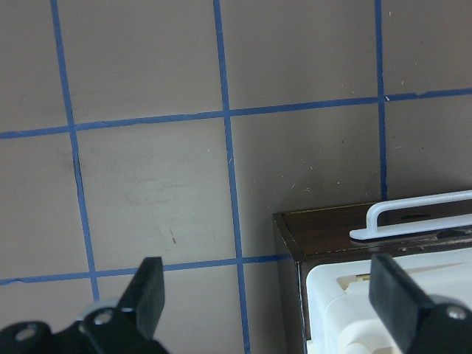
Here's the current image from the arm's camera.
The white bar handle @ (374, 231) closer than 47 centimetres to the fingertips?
yes
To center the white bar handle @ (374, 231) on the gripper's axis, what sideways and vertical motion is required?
right 12.9 centimetres, down 6.7 centimetres
